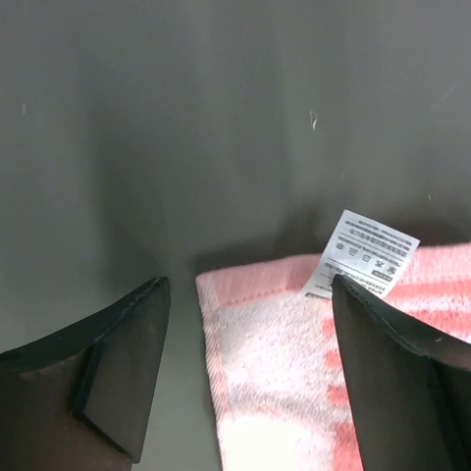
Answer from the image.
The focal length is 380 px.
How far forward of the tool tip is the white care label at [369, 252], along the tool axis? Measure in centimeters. 1.5 centimeters
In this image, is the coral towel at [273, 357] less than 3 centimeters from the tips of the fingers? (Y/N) N
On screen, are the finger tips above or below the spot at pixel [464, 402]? above
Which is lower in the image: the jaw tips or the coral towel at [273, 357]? the coral towel at [273, 357]
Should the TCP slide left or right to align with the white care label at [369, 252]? right
